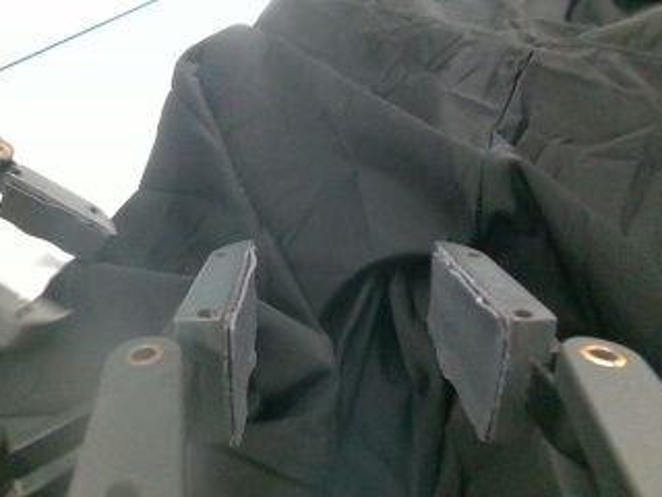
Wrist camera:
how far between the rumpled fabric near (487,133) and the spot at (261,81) About 3.9 in.
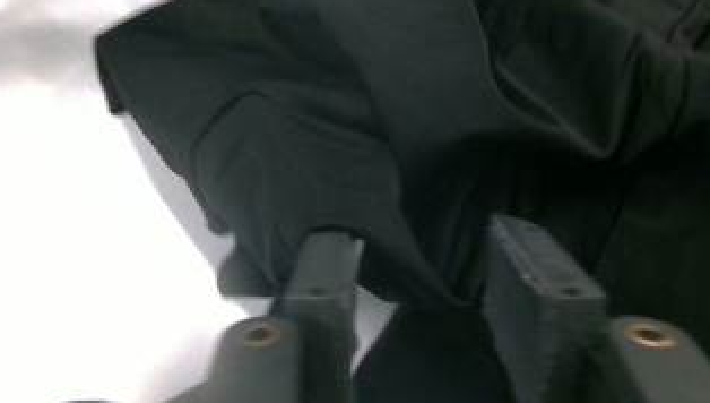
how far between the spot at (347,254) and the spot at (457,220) About 2.6 in.
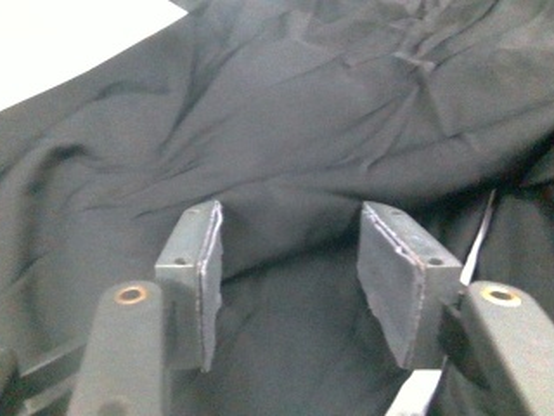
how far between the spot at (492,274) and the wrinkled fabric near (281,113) About 4.1 in.
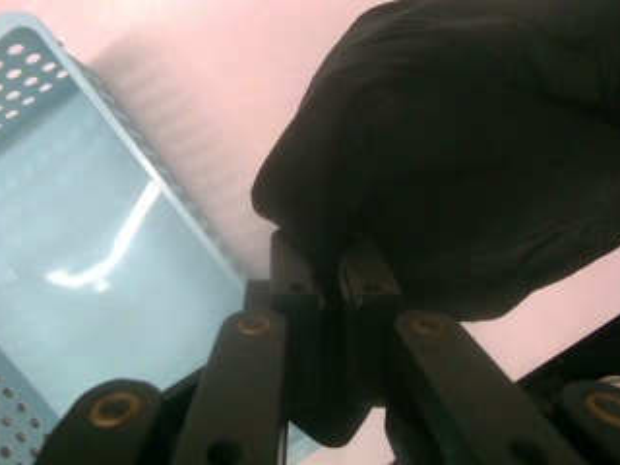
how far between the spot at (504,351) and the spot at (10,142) About 16.1 in.
